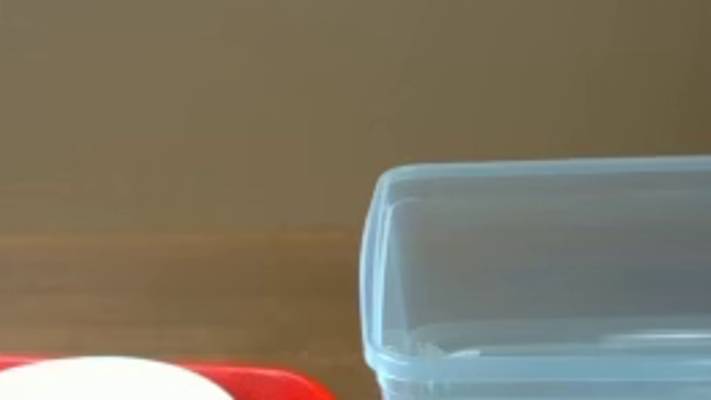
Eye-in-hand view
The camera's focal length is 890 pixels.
> Range to point (608, 31)?
(A) 33.3 in
(B) 22.2 in
B
> Measure the straight-line distance from point (608, 31) to point (268, 63).
(A) 8.7 in
(B) 4.9 in
A
> If I drew a straight line from point (589, 306) to point (543, 346), how long would it be?
(A) 1.3 in
(B) 0.7 in
A
> At what distance from the camera does point (230, 189) appear?
(A) 80.2 in
(B) 24.9 in
(C) 13.9 in
(D) 44.7 in
B
> Point (543, 346): less than 40 in from camera?
(A) No
(B) Yes
B
> what is distance of point (268, 63) to the camera
(A) 14.0 in
(B) 23.4 in
B
